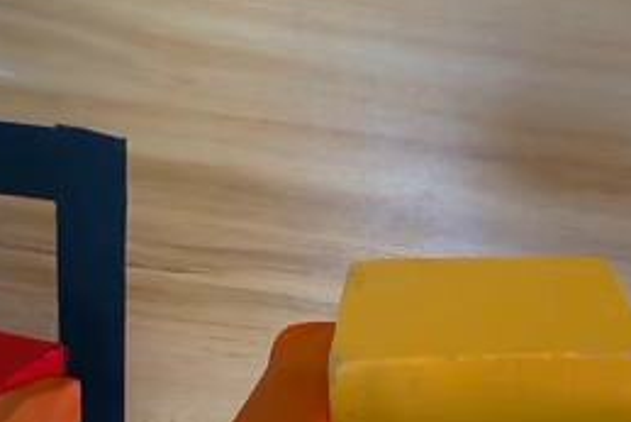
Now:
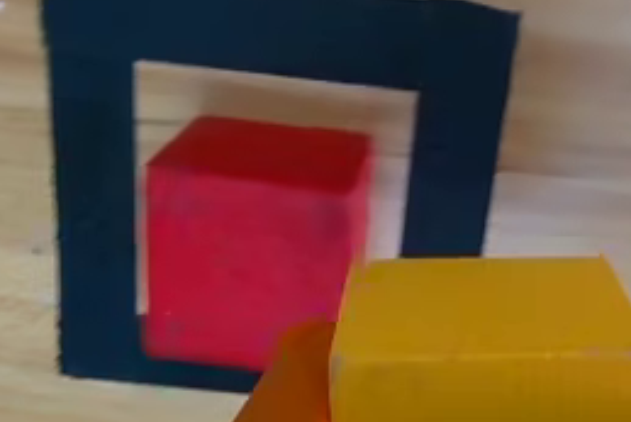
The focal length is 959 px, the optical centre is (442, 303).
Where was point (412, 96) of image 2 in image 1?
[52, 205]
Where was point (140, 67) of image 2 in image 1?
out of view
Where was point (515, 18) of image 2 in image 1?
[122, 142]
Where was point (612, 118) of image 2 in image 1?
[209, 223]
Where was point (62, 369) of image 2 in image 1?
out of view
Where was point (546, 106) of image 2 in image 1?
[156, 213]
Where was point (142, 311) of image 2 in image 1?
out of view
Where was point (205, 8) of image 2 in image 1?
out of view
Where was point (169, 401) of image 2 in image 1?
out of view
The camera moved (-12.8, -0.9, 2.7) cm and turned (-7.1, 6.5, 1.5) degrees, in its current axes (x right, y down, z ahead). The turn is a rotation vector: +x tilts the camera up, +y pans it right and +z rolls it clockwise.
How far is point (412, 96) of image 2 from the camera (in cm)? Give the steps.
Same point in image 1: (52, 205)
Lens distortion: small
With the camera's turn undone = (52, 205) rotated by (7.1, -6.5, -1.5) degrees = (-96, 86)
Shift in x = -96 - 412 = -508 px
Pixels from centre = -96 - 442 = -538 px
Depth = (focal length * move right - pixels from centre * move ahead) / shift = (959 * (-12.8) - (-538) * 2.7) / (-508) = (-12275.2 - (-1452.6)) / (-508) = -10822.6 / (-508) = 21.3 cm
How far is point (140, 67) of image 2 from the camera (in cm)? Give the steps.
Same point in image 1: out of view, so can't triangulate
Depth ≈ 20.9 cm
